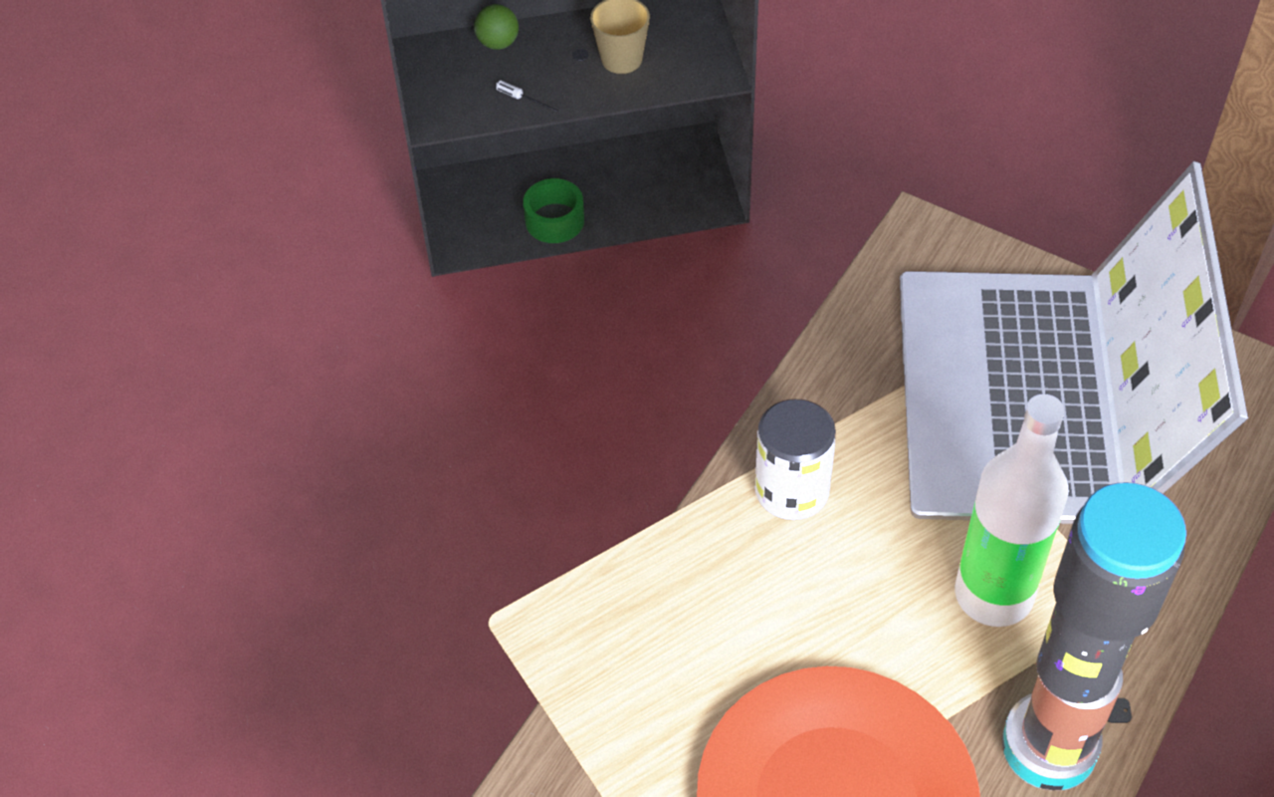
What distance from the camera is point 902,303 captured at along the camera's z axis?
6.215ft

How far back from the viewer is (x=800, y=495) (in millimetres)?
1709

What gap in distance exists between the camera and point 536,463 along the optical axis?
2587 millimetres

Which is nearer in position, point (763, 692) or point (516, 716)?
point (763, 692)

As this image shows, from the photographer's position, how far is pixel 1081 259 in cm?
279.1

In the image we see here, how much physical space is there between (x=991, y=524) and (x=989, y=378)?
31.4 cm

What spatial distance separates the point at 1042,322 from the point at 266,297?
1.370 m

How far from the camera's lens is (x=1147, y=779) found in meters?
2.274

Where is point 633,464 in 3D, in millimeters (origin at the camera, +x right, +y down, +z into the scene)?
(-5, 97, 2581)

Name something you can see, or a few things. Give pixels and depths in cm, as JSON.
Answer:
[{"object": "bottle", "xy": [1014, 521], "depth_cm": 152.6}, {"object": "can", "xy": [794, 458], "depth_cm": 166.2}]

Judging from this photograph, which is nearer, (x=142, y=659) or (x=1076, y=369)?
(x=1076, y=369)

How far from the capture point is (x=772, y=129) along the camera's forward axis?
297.6 cm

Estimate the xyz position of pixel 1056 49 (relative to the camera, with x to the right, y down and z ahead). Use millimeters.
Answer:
(732, -608, 3073)

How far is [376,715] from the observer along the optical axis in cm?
235.4

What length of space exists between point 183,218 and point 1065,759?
6.089 ft

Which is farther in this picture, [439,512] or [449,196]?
[449,196]

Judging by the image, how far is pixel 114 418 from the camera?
2.653m

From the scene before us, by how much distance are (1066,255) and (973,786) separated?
1.417 metres
